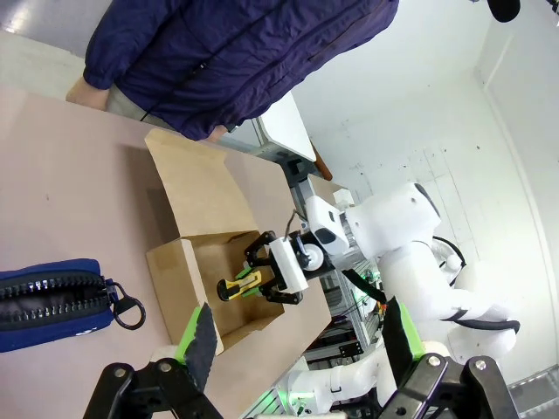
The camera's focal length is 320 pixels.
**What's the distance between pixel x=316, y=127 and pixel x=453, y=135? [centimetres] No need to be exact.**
149 centimetres

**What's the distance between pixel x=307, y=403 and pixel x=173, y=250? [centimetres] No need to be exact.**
72 centimetres

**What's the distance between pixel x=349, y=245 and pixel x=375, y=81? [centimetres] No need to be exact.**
265 centimetres

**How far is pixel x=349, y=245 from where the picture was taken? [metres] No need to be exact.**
0.45 metres

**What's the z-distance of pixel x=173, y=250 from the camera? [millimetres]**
451 millimetres

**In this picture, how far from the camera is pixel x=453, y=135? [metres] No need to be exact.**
2.93 metres

